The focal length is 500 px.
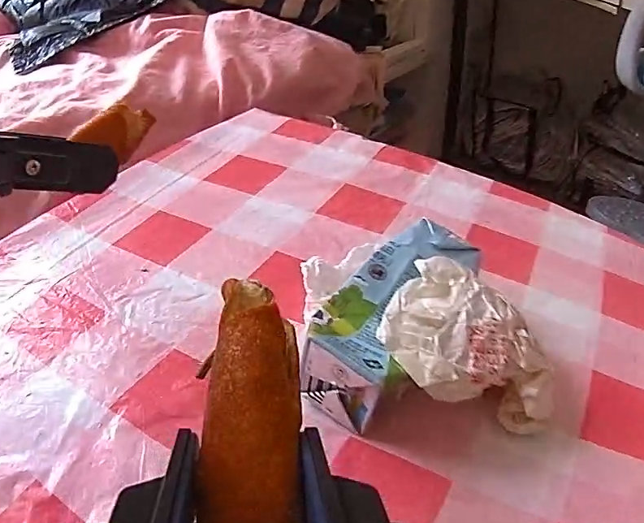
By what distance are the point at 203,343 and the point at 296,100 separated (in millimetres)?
434

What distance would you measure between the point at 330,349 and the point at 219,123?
1.228 ft

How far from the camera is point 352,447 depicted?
224 millimetres

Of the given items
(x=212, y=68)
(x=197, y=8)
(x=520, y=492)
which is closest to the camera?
(x=520, y=492)

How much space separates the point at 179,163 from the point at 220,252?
148mm

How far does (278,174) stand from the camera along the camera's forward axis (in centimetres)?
43.5

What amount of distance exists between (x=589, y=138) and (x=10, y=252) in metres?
1.377

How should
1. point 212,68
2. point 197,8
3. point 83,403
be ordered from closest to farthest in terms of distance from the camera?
point 83,403
point 212,68
point 197,8

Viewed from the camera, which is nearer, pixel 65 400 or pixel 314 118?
pixel 65 400

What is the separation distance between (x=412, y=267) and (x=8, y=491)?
0.241 metres

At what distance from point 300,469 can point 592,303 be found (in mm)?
285

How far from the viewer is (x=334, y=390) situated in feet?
0.749

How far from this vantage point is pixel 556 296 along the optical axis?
0.317 m

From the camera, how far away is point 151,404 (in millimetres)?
239

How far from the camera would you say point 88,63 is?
59.0cm

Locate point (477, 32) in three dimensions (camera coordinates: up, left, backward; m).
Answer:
(0.699, -0.486, -1.358)

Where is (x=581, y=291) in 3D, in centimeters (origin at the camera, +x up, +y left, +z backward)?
(-1.5, -18.5, -32.1)

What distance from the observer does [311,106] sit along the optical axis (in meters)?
0.650

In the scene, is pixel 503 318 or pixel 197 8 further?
pixel 197 8

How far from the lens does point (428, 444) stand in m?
0.226

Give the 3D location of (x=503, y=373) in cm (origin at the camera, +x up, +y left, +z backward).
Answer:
(-5.0, -8.7, -22.1)

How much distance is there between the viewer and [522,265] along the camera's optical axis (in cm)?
34.3

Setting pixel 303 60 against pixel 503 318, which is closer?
pixel 503 318
